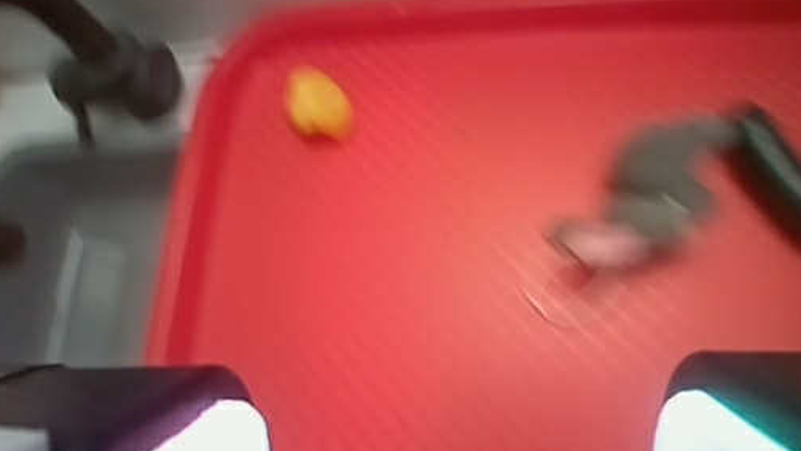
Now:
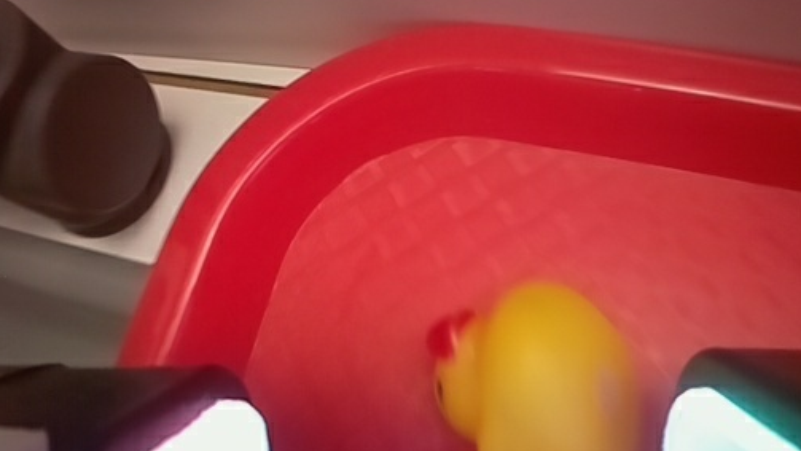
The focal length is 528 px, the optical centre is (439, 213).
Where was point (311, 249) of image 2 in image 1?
[247, 101]
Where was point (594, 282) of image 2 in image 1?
[347, 86]
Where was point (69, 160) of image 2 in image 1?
[152, 81]
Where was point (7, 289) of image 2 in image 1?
[123, 152]
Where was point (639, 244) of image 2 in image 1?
[361, 71]
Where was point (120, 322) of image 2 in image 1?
[177, 147]
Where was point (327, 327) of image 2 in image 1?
[257, 124]
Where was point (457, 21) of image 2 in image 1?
[285, 7]
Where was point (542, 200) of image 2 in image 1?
[327, 65]
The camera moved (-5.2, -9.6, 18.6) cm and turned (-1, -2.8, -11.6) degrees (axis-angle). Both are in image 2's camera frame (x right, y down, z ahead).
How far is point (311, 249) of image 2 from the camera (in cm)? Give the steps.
Same point in image 1: (247, 101)
Lens distortion: small
Without the rotation = (247, 101) rotated by (1, 2.8, 11.6) degrees = (302, 60)
Parallax in y = 60 - 249 = -189 px
Pixels from centre = 60 - 213 = -153 px
Depth = (focal length * move down - pixels from centre * move ahead) / parallax = (528 * (-9.6) - (-153) * 18.6) / (-189) = (-5068.8 - (-2845.8)) / (-189) = -2223 / (-189) = 11.8 cm
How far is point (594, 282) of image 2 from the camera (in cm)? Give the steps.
Same point in image 1: (347, 86)
Lens distortion: small
Without the rotation = (347, 86) rotated by (1, 2.8, 11.6) degrees = (401, 64)
Parallax in y = 64 - 282 = -218 px
Pixels from centre = 64 - 213 = -149 px
Depth = (focal length * move down - pixels from centre * move ahead) / parallax = (528 * (-9.6) - (-149) * 18.6) / (-218) = (-5068.8 - (-2771.4)) / (-218) = -2297.4 / (-218) = 10.5 cm
